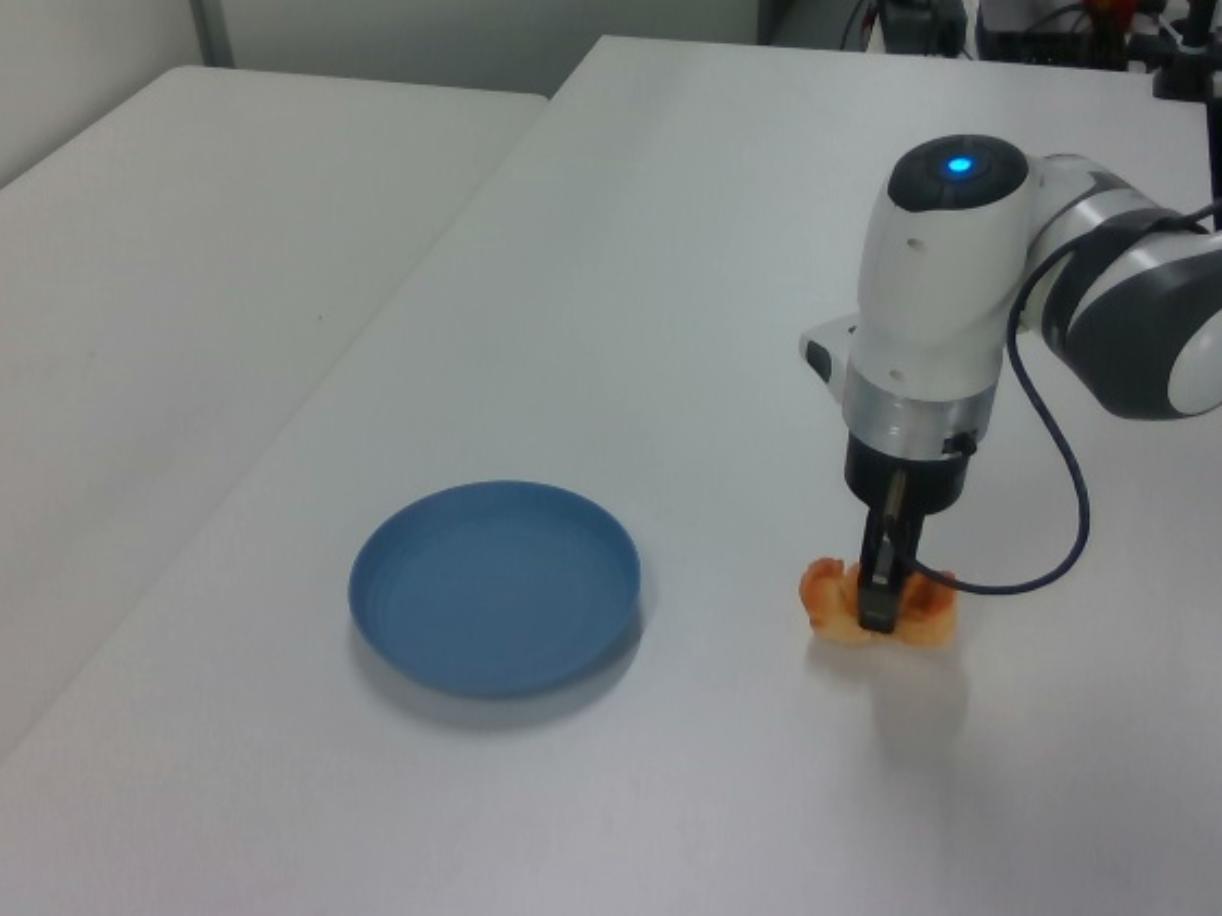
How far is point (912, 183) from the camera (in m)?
0.71
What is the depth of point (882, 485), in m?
0.82
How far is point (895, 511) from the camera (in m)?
0.83
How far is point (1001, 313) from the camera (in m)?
0.73
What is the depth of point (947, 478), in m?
0.81
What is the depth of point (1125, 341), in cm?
68.2
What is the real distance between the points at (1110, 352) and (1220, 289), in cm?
6.0
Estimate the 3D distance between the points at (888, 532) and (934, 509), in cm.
3.3
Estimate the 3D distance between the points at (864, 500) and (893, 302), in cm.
15.8
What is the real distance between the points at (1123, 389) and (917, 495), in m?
0.15
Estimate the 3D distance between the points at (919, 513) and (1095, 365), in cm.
16.0
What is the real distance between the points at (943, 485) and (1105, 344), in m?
0.15
